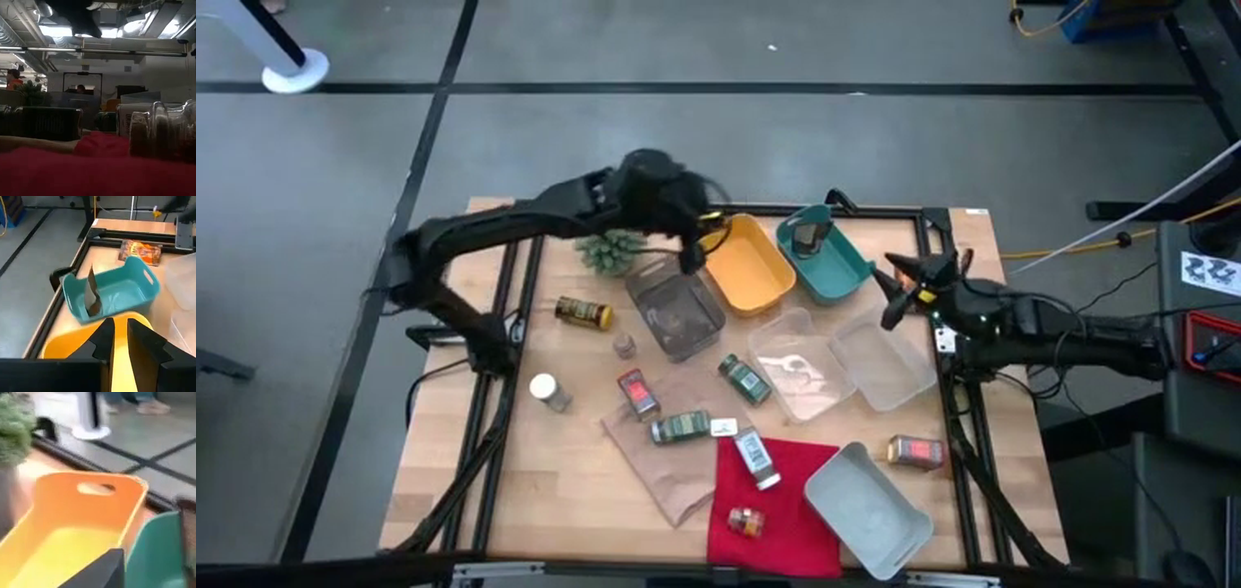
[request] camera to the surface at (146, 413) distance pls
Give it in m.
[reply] 3.53 m
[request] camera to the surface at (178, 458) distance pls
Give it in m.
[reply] 2.62 m
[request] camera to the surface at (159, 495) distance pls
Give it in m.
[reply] 0.51 m
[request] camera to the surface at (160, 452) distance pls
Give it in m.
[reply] 2.73 m
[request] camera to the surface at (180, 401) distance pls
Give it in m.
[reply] 3.71 m
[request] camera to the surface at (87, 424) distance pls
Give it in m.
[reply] 3.21 m
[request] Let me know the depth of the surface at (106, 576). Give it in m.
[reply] 0.08 m
